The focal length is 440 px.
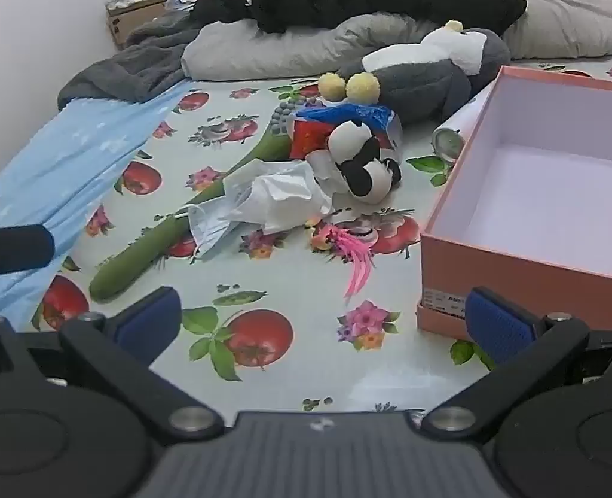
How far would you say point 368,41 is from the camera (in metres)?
0.781

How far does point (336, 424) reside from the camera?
0.058 meters

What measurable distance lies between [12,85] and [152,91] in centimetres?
90.2

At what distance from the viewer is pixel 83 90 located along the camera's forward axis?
102.3cm

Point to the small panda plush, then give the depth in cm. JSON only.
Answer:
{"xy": [365, 165], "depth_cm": 52.4}

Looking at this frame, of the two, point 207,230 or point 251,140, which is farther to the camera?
point 251,140

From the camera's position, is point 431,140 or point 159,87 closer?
point 431,140

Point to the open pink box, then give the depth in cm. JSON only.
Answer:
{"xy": [598, 198], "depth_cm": 46.3}

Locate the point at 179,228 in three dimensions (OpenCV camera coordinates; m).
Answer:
(-0.164, -0.023, 0.559)

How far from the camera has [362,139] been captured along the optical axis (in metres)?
0.533

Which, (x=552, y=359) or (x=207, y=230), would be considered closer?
(x=552, y=359)

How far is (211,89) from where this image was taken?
864 mm

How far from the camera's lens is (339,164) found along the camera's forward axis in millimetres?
553

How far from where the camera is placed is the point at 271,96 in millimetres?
799

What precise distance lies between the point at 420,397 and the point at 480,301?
0.270 meters

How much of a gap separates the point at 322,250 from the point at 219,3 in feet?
2.857

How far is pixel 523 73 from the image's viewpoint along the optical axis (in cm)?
49.4

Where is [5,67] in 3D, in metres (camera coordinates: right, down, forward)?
(-1.139, -0.623, 1.272)

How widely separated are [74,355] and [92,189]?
69.1 centimetres
